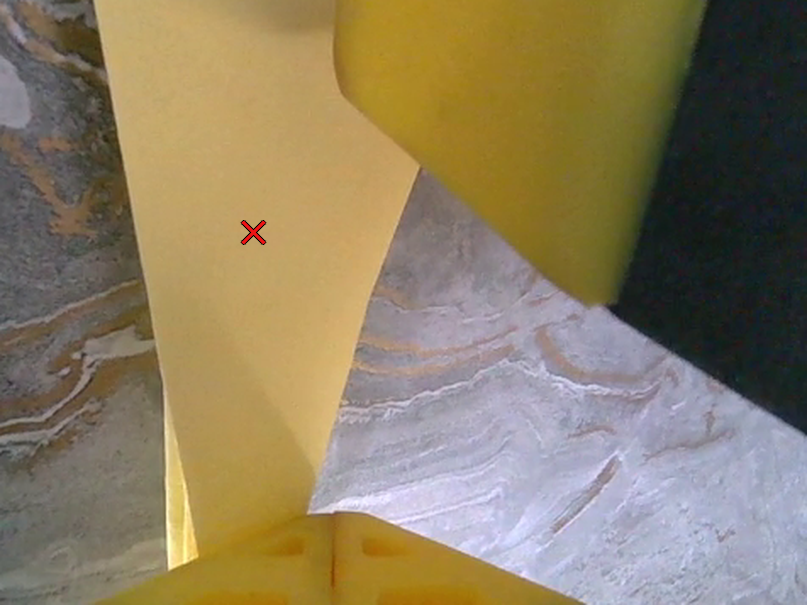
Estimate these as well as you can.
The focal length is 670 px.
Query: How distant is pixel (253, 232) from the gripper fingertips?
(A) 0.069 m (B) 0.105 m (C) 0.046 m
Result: (C) 0.046 m
